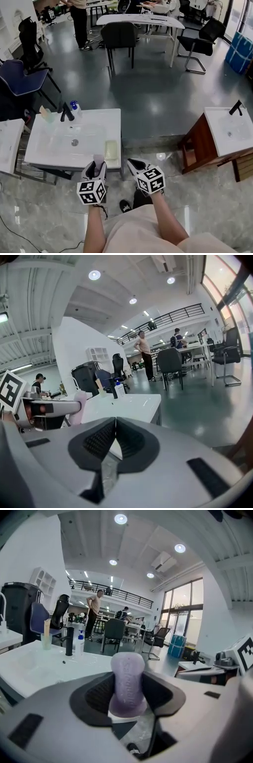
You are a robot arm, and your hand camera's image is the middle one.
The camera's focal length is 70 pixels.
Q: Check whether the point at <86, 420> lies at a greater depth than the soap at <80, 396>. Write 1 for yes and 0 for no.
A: 1
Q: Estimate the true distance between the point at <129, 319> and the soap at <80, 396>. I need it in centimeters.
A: 643.6cm
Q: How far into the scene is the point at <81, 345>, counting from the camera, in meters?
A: 2.340m
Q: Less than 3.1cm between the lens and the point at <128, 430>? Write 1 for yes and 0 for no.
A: 0
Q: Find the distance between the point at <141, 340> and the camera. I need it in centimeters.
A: 211.3cm
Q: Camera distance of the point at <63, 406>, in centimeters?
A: 10.8cm
